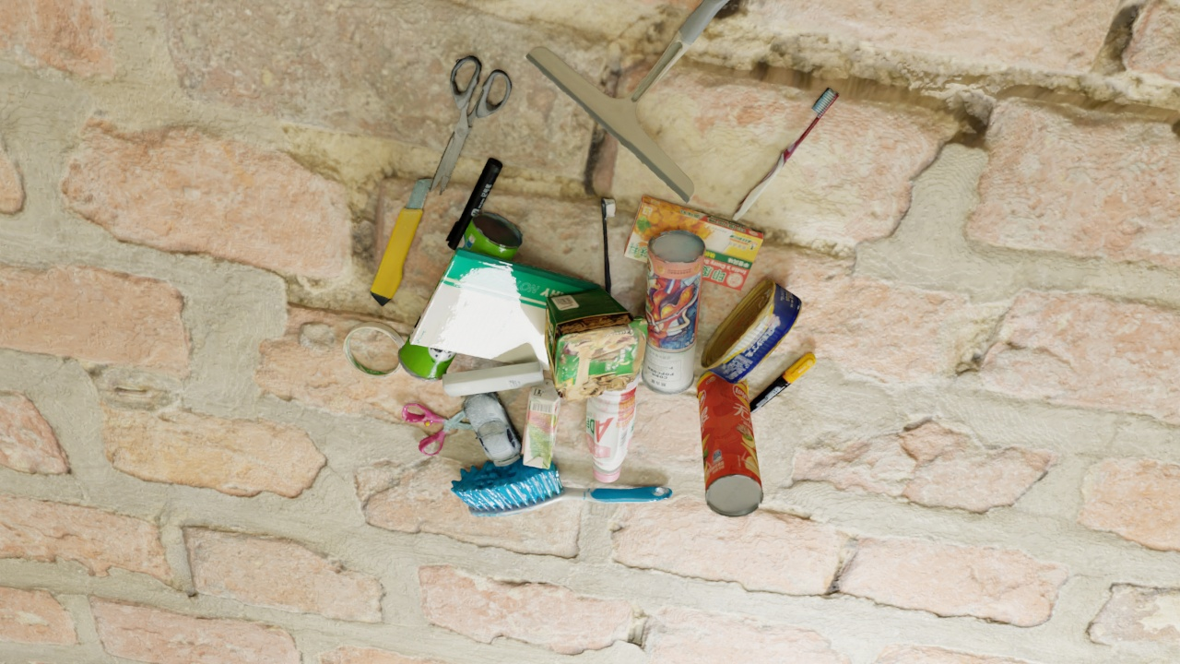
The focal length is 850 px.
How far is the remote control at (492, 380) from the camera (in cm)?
114.0
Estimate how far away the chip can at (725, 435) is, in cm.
107.9
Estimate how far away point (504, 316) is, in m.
1.07
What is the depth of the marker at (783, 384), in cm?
114.9
